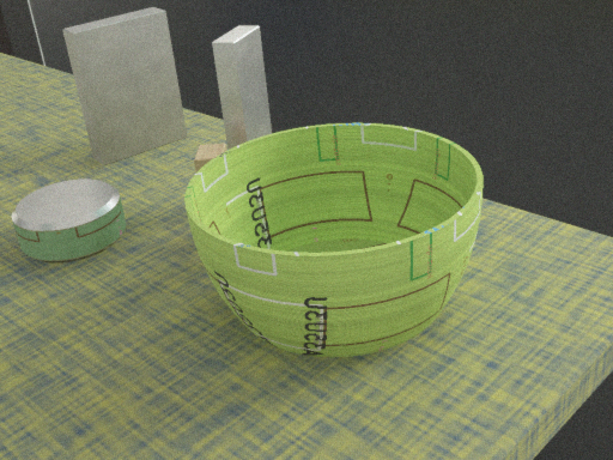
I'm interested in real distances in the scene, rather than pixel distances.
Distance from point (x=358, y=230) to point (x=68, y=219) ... 22.0 cm
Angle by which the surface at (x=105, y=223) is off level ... 90°
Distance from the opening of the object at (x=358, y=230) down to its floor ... 8.4 cm
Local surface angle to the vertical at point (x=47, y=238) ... 0°
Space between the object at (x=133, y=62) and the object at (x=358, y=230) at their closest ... 24.0 cm
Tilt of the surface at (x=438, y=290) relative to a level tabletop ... 75°
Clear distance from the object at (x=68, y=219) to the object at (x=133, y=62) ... 10.0 cm
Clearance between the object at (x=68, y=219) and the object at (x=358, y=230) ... 10.8 cm
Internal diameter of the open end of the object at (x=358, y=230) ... 18.1 cm
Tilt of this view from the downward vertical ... 61°
